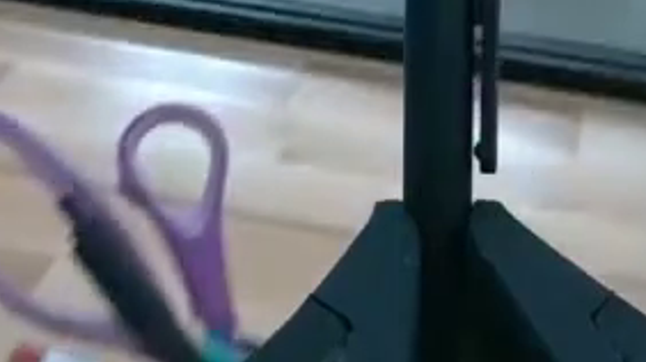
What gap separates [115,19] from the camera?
0.511 metres

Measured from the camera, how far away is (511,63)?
445 millimetres

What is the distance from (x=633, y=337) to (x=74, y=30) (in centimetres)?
49.3

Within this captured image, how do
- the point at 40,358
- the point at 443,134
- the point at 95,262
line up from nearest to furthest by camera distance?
the point at 443,134 < the point at 95,262 < the point at 40,358

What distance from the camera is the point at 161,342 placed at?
0.684 ft

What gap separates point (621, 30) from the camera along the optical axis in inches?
74.34

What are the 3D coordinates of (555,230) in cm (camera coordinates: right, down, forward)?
(12.0, 2.5, 38.0)

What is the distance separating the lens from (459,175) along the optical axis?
0.102 m

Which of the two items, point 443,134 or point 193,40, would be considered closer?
point 443,134

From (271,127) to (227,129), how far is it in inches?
1.00

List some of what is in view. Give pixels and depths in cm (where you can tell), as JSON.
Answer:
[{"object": "black pen", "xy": [438, 51], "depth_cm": 10.3}, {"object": "scissors", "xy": [88, 232]}]

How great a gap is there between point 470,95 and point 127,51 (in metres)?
0.419

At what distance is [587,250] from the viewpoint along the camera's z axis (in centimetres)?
37.1

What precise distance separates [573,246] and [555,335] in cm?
32.4

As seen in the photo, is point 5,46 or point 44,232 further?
point 5,46

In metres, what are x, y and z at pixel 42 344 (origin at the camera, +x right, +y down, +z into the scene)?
(-0.126, 0.073, 0.353)

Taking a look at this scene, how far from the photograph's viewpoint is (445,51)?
0.337ft

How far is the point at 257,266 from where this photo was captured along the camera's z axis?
37.7 centimetres
